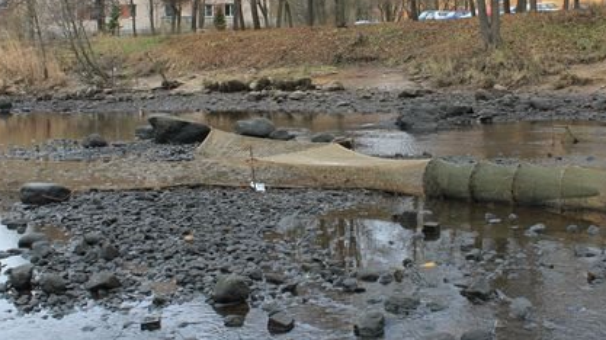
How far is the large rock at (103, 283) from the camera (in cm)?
662.1
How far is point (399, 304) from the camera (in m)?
5.99
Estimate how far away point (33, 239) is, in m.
8.16
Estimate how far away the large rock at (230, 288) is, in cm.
626.8
